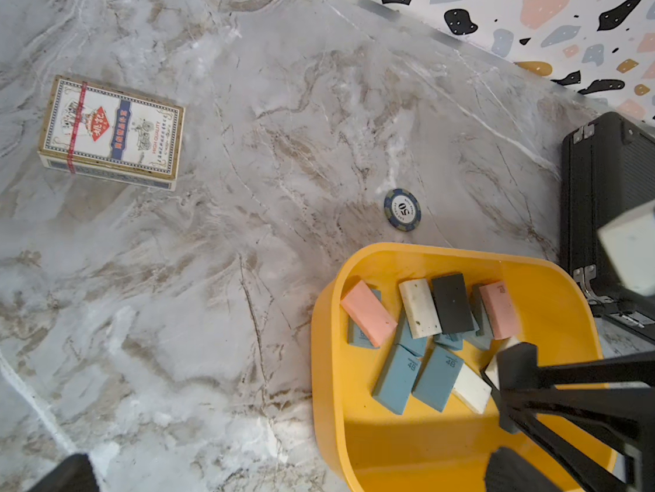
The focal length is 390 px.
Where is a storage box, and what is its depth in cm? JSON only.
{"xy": [124, 139], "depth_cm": 27.8}
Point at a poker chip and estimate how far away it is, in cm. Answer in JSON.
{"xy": [400, 205], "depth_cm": 37.1}
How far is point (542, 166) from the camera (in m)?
0.465
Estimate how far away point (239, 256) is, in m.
0.305
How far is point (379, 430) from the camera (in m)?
0.303
